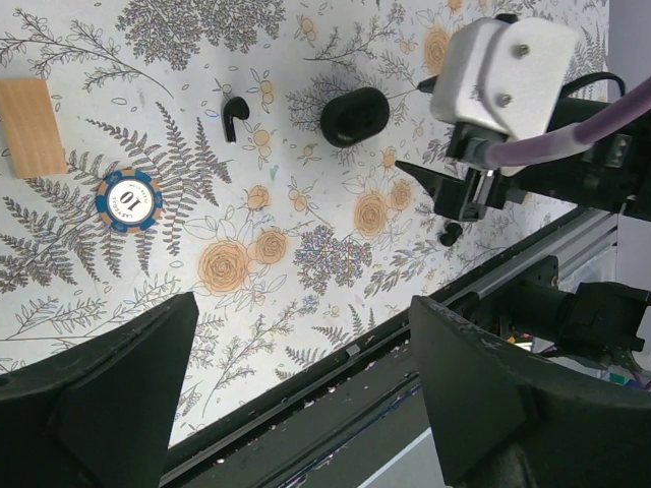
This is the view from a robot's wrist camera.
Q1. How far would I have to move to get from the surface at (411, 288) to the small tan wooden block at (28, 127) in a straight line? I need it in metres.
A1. 0.348 m

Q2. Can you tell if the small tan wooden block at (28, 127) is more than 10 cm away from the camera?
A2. yes

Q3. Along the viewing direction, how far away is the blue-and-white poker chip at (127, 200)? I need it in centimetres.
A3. 26.7 cm

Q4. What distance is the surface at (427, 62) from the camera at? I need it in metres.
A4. 0.417 m

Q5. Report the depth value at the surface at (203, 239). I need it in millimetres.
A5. 305 mm

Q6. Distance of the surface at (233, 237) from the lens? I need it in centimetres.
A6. 31.8 cm

